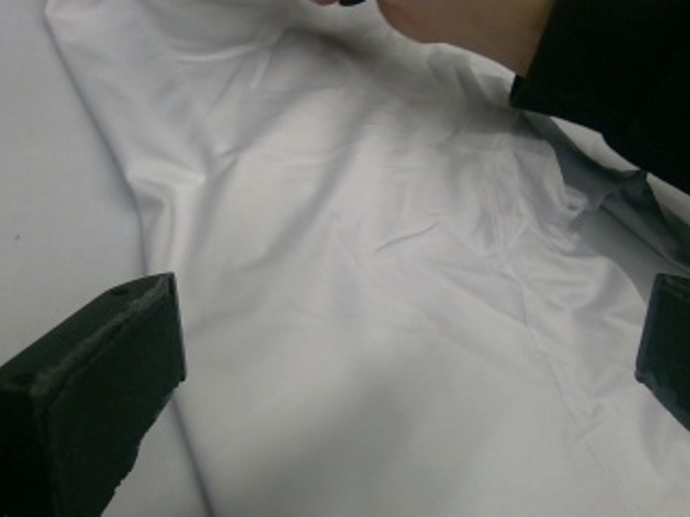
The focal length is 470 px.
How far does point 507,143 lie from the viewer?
0.239m

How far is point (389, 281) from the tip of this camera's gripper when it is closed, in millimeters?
71

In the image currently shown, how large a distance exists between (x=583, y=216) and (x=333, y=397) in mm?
190

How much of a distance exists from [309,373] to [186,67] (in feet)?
0.515

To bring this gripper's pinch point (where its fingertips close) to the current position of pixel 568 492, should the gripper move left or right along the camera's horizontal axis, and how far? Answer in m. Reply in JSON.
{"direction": "right", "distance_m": 0.060}

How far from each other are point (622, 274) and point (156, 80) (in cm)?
22.8

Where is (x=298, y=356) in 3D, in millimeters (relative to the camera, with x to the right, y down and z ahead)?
(-15, 32, 154)

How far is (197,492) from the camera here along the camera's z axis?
123 millimetres

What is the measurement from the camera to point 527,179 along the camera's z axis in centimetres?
23.1

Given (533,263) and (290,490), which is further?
(533,263)

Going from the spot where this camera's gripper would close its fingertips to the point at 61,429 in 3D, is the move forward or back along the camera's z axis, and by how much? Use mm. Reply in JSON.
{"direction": "back", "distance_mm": 57}

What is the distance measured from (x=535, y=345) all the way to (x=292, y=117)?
0.492ft

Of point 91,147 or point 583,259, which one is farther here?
point 583,259

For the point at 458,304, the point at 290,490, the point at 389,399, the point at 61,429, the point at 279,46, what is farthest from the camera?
the point at 279,46

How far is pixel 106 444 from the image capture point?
2.54 inches

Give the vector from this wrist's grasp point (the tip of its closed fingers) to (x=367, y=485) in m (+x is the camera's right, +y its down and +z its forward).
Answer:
(-0.009, 0.059, 0.023)

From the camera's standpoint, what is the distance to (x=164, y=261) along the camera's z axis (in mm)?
158

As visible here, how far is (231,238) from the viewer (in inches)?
6.78

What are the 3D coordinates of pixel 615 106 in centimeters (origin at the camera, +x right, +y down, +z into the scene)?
(12.6, -7.1, 21.0)

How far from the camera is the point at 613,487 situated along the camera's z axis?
0.524ft

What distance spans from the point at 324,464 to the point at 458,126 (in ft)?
0.647

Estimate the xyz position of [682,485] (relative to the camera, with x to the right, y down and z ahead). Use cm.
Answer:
(12.7, 8.6, 16.8)

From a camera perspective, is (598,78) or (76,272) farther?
(598,78)

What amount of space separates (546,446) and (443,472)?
4.4cm

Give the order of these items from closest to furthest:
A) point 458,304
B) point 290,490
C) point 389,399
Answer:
1. point 290,490
2. point 389,399
3. point 458,304

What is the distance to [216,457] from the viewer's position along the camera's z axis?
129 mm

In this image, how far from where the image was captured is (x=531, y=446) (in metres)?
0.159
